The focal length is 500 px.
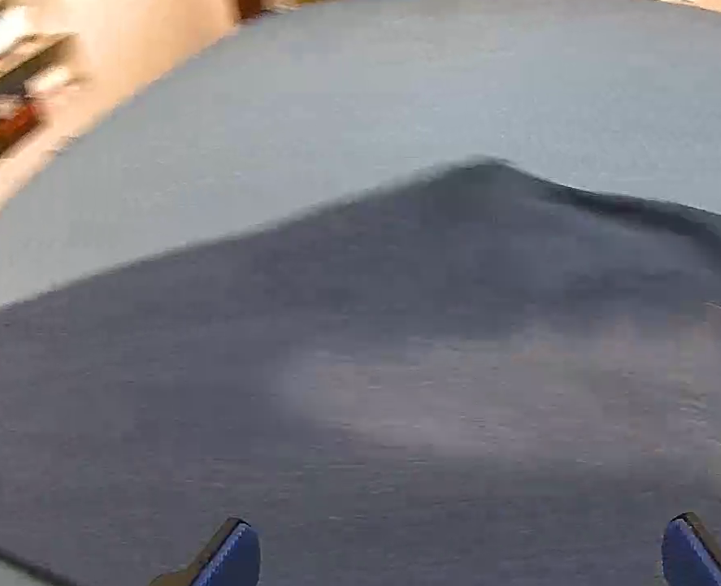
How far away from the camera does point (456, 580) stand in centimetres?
14.8

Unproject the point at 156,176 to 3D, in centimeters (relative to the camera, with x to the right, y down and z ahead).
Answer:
(-21.7, -12.7, 48.7)

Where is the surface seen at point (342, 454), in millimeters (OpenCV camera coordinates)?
(-8, 65, 197)

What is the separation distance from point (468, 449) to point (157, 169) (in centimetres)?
46.1

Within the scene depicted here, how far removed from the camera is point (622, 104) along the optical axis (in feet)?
1.518

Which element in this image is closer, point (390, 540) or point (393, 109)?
point (390, 540)

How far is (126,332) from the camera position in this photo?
11.56 inches

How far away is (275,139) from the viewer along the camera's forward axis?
0.487m

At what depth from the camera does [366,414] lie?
20.9cm

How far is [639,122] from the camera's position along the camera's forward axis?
16.69 inches

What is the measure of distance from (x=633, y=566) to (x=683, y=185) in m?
0.310

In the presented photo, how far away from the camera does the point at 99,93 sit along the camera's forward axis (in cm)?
179.5

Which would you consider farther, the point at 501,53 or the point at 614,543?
the point at 501,53

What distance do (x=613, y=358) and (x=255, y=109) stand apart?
52.4 cm

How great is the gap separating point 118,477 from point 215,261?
0.524 ft

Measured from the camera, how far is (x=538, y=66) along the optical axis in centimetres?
58.1

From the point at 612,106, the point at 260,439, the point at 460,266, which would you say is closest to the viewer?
the point at 260,439

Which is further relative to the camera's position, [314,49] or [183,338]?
[314,49]

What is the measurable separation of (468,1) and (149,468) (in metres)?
1.231

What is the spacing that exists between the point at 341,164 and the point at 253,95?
0.313 metres

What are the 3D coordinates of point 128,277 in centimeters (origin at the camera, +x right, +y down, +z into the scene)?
(-17.3, -1.8, 34.4)

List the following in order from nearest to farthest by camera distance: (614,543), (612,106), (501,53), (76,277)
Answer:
(614,543)
(76,277)
(612,106)
(501,53)

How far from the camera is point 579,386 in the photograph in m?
0.195
